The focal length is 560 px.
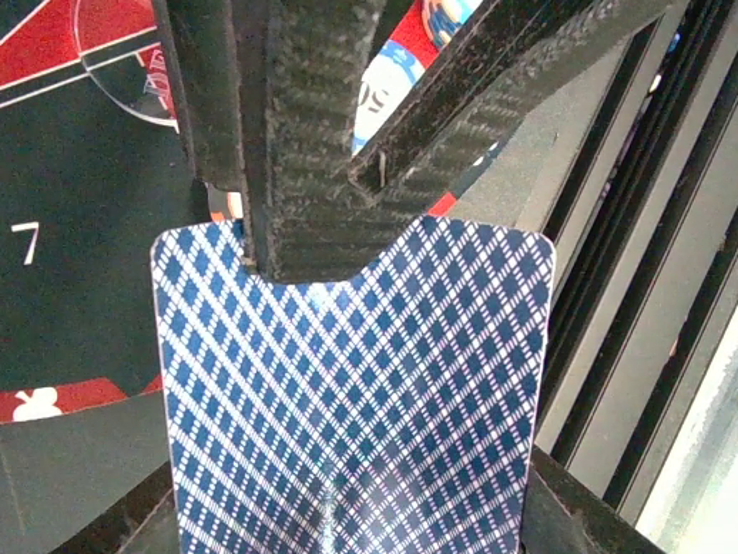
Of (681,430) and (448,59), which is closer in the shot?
(448,59)

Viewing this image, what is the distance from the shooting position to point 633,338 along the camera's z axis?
22.3 centimetres

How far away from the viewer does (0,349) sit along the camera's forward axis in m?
0.177

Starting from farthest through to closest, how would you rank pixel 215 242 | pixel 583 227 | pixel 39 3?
pixel 583 227 > pixel 39 3 > pixel 215 242

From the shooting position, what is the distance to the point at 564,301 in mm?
223

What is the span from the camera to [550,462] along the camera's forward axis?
80 millimetres

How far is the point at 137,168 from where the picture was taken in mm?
182

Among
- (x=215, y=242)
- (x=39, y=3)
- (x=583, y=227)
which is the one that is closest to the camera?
(x=215, y=242)

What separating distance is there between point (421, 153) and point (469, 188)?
14.5 cm

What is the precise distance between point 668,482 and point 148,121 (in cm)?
24.2

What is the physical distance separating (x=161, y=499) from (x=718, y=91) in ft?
0.824

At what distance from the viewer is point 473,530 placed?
0.265 ft

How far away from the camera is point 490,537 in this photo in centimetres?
8.1

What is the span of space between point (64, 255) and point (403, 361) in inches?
5.81

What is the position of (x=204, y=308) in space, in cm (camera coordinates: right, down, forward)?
(-2.0, 0.4, 6.8)

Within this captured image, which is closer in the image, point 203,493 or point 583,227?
point 203,493

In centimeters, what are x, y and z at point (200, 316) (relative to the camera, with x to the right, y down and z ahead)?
(-2.1, 0.5, 6.8)

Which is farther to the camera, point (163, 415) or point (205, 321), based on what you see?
point (163, 415)

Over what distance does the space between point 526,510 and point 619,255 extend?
16.8 centimetres

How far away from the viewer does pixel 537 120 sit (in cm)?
21.0

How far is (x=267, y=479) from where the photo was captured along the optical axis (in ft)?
0.253

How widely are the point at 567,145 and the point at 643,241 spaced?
0.049 m

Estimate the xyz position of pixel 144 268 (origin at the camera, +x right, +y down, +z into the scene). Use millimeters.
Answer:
(-75, -3, 184)
